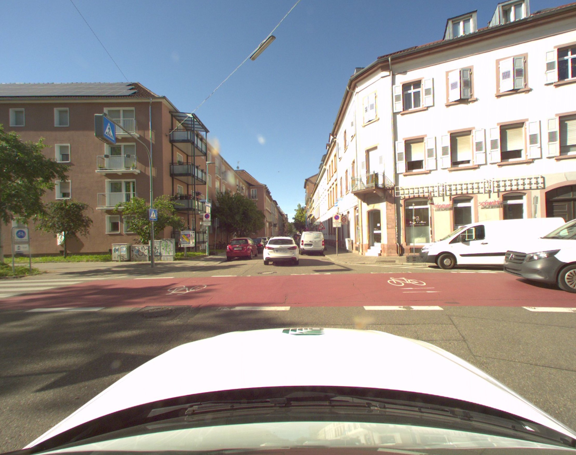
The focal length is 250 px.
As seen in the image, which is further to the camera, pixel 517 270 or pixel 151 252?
pixel 151 252

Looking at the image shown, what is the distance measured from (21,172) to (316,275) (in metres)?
13.7

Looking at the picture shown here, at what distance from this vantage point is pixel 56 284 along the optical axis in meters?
9.08

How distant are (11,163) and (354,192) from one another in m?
17.1

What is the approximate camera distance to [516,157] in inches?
516

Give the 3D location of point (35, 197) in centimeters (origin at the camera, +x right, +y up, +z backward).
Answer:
(-1306, 151, -1387)

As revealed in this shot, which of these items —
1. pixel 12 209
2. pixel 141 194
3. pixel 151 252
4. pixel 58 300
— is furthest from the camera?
pixel 141 194

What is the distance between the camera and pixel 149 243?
1643cm

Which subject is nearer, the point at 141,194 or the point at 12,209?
the point at 12,209

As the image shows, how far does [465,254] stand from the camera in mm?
9498

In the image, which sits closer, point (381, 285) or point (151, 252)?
point (381, 285)

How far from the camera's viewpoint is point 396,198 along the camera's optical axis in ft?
50.1

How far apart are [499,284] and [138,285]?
1035cm

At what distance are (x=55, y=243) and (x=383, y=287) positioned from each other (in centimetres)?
2463

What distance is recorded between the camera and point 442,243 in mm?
9917

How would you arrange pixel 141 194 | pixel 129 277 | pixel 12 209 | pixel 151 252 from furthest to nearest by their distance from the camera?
pixel 141 194
pixel 151 252
pixel 12 209
pixel 129 277

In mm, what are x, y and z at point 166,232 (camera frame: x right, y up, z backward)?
(-9545, -383, -20639)

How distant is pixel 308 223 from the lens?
67.7 m

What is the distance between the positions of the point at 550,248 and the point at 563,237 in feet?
2.21

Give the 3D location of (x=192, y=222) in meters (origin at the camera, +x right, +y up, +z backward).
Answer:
(-9.67, 0.44, -26.46)

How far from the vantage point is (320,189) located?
4502cm

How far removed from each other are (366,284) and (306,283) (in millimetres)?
1722

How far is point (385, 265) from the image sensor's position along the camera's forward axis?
11.7 m
